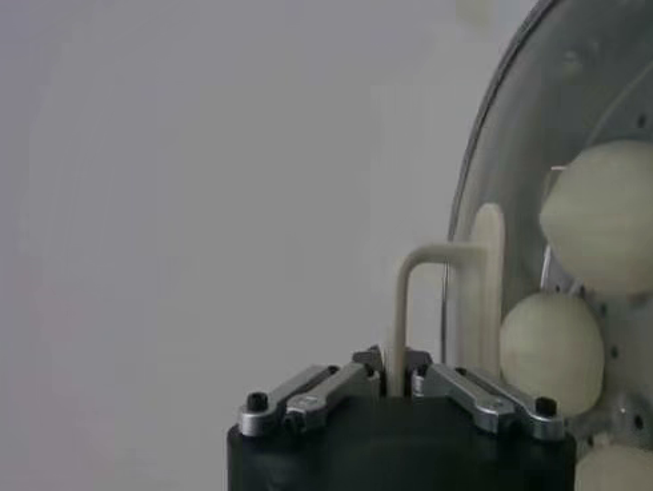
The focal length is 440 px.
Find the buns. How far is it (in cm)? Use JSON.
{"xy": [620, 215], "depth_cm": 19.8}
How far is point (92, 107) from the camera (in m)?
0.511
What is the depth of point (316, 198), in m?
0.529
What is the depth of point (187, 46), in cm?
51.8
